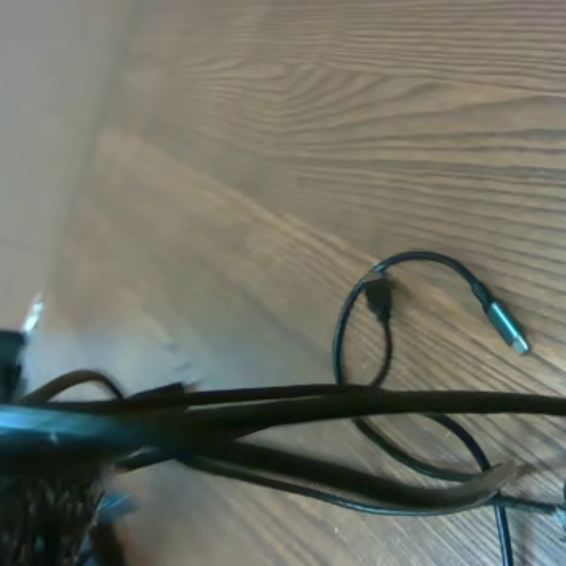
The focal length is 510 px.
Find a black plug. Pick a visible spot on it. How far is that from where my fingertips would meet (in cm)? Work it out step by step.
Where the fingertips would meet: at (336, 468), depth ≈ 9.5 cm
Black plug: at (376, 282), depth ≈ 32.8 cm
Forward = object depth − fingertip depth = 32.8 − 9.5 = 23.3 cm
Right of the fingertips ≈ 2.5 cm
Down from the fingertips ≈ -3.4 cm
Distance = √(forward² + right² + down²) = √(23.3² + 2.5² + (-3.4)²) = 23.7 cm
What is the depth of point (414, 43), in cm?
34.9
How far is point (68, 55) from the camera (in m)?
0.78
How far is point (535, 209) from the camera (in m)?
0.26
